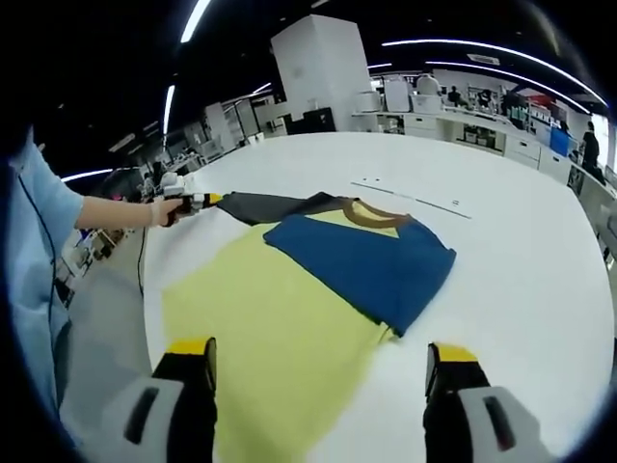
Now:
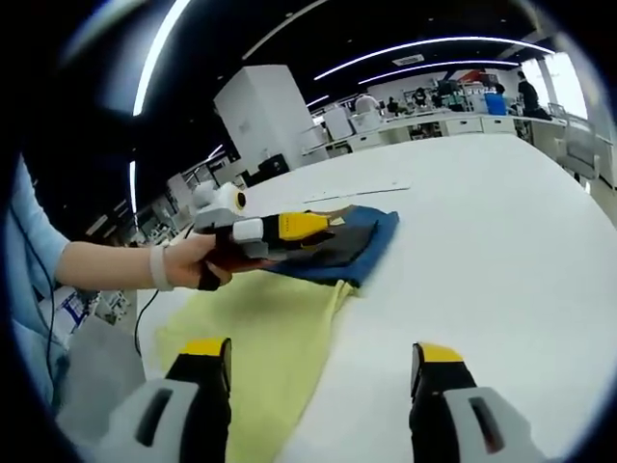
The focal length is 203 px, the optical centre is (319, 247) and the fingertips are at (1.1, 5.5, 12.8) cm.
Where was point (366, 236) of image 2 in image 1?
[420, 271]
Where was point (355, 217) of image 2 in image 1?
[410, 235]
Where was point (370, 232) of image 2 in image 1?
[425, 267]
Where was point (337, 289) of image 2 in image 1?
[381, 333]
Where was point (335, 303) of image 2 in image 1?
[374, 345]
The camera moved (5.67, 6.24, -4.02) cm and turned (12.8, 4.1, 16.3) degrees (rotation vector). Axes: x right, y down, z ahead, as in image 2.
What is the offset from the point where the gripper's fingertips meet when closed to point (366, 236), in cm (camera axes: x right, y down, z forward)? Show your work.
Same point in image 1: (420, 271)
Lens distortion: small
Corrected for the turn = (420, 271) rotated by (-12.8, -4.1, -16.3) degrees = (415, 289)
Disparity in y = 289 - 236 = 53 px
Pixels from centre = 289 - 247 = 42 px
Depth = (focal length * move down - pixels from centre * move ahead) / disparity = (203 * 6.24 - 42 * (-4.02)) / 53 = (1266.72 - (-168.84)) / 53 = 1435.56 / 53 = 27.1 cm
Right of the camera = (x - centre x) * depth / focal length = (366 - 319) * 27.1 / 203 = 6.3 cm
Down from the camera = (y - centre y) * depth / focal length = (236 - 247) * 27.1 / 203 = -1.5 cm
Offset = (right, down, depth) - fingertips = (6.3, -1.5, 27.1) - (1.1, 5.5, 12.8) = (5.2, -7.0, 14.3) cm
Would the fingertips close on that exact spot? no
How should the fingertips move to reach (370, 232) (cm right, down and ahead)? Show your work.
Same point in image 1: (425, 267)
Lens distortion: small
Corrected for the turn = (425, 267) rotated by (-12.8, -4.1, -16.3) degrees = (418, 283)
Disparity in y = 283 - 232 = 51 px
Pixels from centre = 283 - 247 = 36 px
Depth = (focal length * move down - pixels from centre * move ahead) / disparity = (203 * 6.24 - 36 * (-4.02)) / 51 = (1266.72 - (-144.72)) / 51 = 1411.44 / 51 = 27.7 cm
Right of the camera = (x - centre x) * depth / focal length = (370 - 319) * 27.7 / 203 = 7.0 cm
Down from the camera = (y - centre y) * depth / focal length = (232 - 247) * 27.7 / 203 = -2.0 cm
Offset = (right, down, depth) - fingertips = (7.0, -2.0, 27.7) - (1.1, 5.5, 12.8) = (5.9, -7.5, 14.9) cm
Would the fingertips close on that exact spot? no
